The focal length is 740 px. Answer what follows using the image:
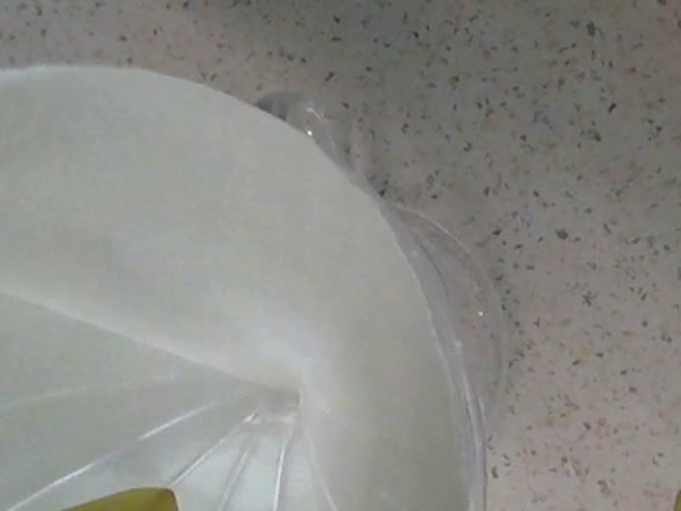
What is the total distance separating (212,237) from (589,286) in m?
0.17

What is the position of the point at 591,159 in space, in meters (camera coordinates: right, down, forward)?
(0.089, -0.034, 0.255)

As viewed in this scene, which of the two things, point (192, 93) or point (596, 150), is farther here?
point (596, 150)

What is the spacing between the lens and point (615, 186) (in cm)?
25.2

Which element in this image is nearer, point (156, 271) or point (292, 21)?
point (156, 271)

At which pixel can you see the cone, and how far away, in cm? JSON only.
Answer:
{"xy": [146, 224], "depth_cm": 11.8}

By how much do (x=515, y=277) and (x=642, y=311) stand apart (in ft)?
0.15

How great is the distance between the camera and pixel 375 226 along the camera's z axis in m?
0.10

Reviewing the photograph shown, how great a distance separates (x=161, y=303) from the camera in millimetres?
131

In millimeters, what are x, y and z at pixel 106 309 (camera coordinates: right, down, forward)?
(-40, 9, 132)

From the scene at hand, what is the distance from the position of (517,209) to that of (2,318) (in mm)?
181

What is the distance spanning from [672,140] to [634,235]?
36mm

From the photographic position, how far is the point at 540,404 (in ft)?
0.84

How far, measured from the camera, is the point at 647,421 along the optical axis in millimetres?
245

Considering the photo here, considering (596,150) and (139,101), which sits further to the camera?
(596,150)

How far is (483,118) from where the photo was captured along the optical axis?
265 mm

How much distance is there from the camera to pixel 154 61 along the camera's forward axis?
297 mm

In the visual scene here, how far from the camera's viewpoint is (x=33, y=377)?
131 mm
